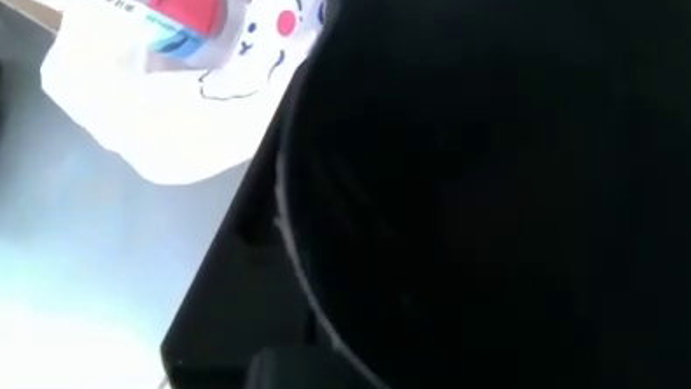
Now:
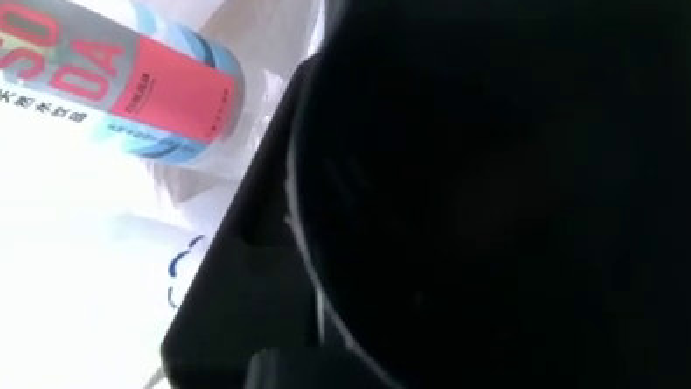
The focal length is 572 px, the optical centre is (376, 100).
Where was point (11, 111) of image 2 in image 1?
[92, 1]
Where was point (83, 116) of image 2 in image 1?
[132, 7]
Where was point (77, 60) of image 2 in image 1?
out of view
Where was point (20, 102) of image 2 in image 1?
out of view
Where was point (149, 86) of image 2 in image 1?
out of view
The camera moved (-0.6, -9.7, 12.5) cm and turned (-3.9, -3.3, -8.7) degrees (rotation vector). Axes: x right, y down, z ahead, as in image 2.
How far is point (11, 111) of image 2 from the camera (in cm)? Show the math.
In image 1: (92, 1)
Lens distortion: small
With the camera's turn undone = (92, 1) rotated by (3.9, 3.3, 8.7) degrees = (148, -76)
Parallax in y = -76 − 111 = -187 px
Pixels from centre = -76 − 100 = -176 px
Depth = (focal length × move down − pixels from centre × move ahead) / parallax = (572 × (-9.7) − (-176) × 12.5) / (-187) = (-5548.4 − (-2200)) / (-187) = -3348.4 / (-187) = 17.9 cm
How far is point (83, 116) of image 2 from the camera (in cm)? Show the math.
In image 1: (132, 7)
Lens distortion: small
With the camera's turn undone = (132, 7) rotated by (3.9, 3.3, 8.7) degrees = (186, -64)
Parallax in y = -64 − 116 = -180 px
Pixels from centre = -64 − 100 = -164 px
Depth = (focal length × move down − pixels from centre × move ahead) / parallax = (572 × (-9.7) − (-164) × 12.5) / (-180) = (-5548.4 − (-2050)) / (-180) = -3498.4 / (-180) = 19.4 cm
